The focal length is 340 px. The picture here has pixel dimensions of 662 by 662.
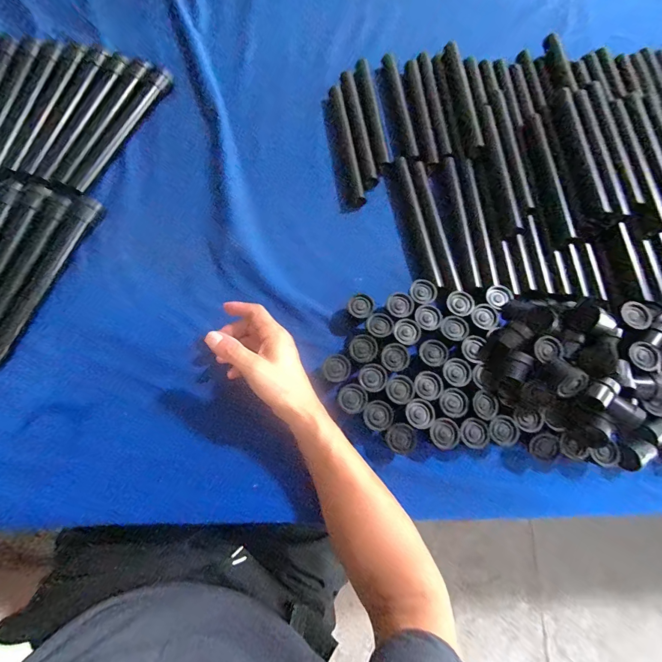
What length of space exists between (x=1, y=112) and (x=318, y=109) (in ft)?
1.58

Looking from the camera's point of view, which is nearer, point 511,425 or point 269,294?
point 511,425

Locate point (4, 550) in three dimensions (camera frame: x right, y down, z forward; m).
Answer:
(-0.703, 0.472, 0.725)

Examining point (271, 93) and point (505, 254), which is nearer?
point (505, 254)

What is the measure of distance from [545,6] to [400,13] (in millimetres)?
281

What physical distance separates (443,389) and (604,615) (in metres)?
1.11

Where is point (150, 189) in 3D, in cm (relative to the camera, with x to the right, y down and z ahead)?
(-27.2, -21.3, 50.6)

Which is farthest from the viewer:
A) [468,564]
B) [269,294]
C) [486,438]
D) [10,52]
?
[468,564]

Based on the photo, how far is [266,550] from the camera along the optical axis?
441 millimetres

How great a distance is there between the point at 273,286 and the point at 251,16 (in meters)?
0.54

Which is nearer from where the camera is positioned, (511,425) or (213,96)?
(511,425)

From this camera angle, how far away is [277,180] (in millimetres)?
516

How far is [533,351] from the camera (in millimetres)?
398

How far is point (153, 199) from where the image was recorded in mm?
501

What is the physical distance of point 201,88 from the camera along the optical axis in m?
0.54

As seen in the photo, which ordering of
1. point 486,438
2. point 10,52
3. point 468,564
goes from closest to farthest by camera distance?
point 486,438 → point 10,52 → point 468,564

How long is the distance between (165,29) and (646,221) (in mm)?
813

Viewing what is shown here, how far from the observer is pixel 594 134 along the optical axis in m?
0.49

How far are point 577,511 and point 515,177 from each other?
1.496 ft

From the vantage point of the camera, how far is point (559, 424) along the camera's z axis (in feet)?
1.31

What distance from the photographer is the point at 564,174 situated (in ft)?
1.62

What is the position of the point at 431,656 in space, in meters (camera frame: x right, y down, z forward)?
(0.078, 0.253, 0.261)

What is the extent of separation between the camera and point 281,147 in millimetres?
531
